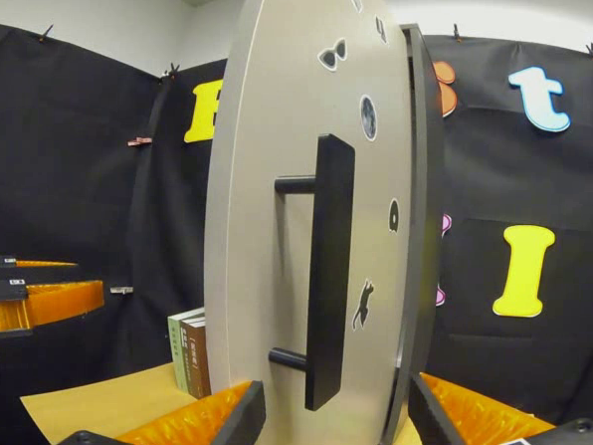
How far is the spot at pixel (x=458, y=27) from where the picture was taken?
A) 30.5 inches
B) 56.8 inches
A)
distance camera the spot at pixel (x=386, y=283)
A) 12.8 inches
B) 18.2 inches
A)
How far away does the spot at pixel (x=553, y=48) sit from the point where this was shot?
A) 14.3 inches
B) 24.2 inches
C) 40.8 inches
B)
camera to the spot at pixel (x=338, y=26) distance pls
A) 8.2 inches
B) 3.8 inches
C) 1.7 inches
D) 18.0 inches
A)
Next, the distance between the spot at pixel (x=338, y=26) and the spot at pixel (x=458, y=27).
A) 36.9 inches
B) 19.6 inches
A)
